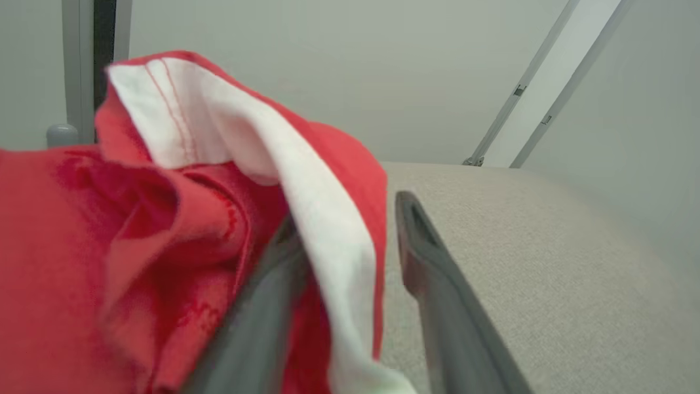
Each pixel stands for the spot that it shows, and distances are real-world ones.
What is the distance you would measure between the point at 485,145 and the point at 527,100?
0.208m

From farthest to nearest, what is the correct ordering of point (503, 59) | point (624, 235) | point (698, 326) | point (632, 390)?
point (503, 59)
point (624, 235)
point (698, 326)
point (632, 390)

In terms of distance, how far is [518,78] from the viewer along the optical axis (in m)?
1.006

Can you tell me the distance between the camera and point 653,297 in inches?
15.39

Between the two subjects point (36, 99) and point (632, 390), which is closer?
point (632, 390)

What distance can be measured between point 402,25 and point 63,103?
599 mm

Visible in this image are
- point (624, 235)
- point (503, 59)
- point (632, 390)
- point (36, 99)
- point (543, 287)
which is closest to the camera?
point (632, 390)

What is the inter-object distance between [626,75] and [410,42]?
0.638m

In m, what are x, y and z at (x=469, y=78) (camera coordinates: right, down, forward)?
(0.338, -0.333, 0.879)

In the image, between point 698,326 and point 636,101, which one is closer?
point 698,326

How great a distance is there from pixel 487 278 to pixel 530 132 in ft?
3.122

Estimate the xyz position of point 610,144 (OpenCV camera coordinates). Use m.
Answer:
(0.733, -0.147, 0.854)

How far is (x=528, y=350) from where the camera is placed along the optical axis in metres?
0.246

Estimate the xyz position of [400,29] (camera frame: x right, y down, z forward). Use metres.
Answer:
(0.106, -0.353, 0.653)

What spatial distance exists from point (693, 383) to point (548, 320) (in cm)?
16.1

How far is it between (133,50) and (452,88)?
730 millimetres

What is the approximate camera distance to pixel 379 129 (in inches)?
32.13

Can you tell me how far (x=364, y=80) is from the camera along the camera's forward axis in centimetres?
69.3

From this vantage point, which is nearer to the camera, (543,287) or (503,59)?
(543,287)

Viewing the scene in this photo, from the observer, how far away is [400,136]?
0.884 metres

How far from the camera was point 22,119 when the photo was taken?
428 millimetres

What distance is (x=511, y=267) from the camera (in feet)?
1.102

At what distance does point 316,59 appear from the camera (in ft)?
1.966
